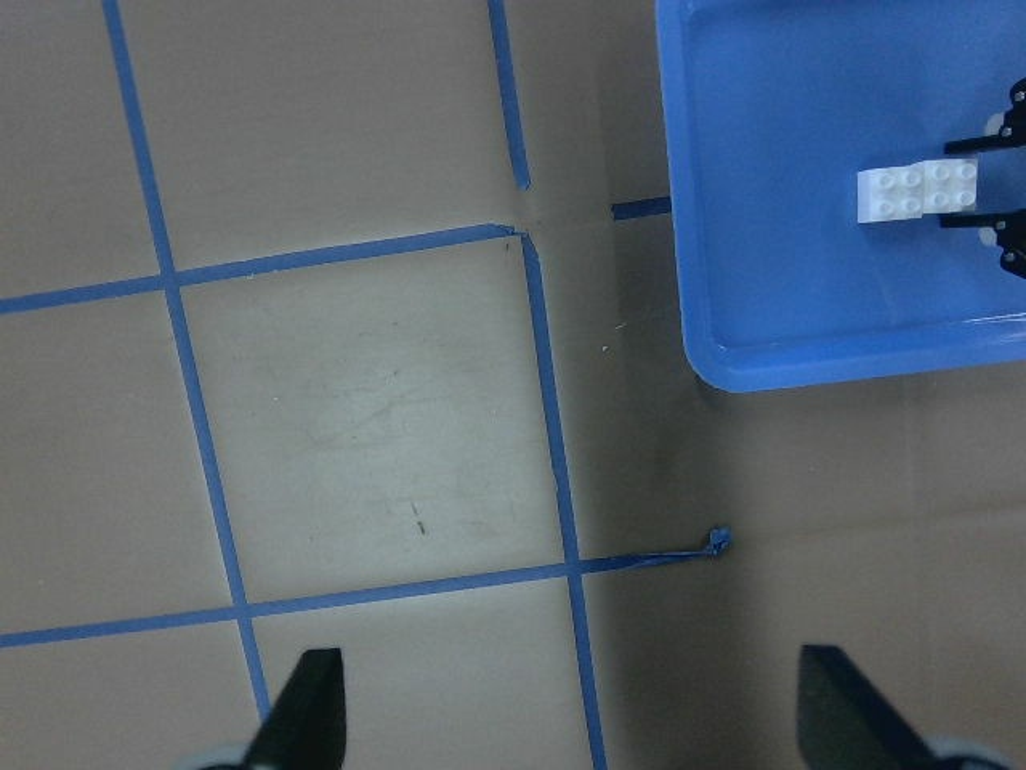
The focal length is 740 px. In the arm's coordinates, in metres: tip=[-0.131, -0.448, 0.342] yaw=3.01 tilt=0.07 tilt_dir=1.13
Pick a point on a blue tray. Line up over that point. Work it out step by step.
Blue tray: pixel (792, 95)
Going straight down, the gripper lands at: (546, 384)
Gap right in the image ≈ 0.156 m
Gap up in the image ≈ 0.184 m
Image right, in the arm's axes = (cos(yaw), sin(yaw)) = (cos(3.01), sin(3.01)) = (-0.991, 0.131)
Image up, in the arm's axes = (-sin(yaw), cos(yaw)) = (-0.131, -0.991)
Move = gap right × image right + gap up × image up = 0.156 × (-0.991, 0.131) + 0.184 × (-0.131, -0.991) = (-0.179, -0.162) m
Goal = tip + move = (-0.131, -0.448) + (-0.179, -0.162) = (-0.310, -0.610) m
Length of the move = √((-0.179)² + (-0.162)²) = 0.241 m
Lined up already (within 0.02 m)? 0.241 ≥ 0.02, so no
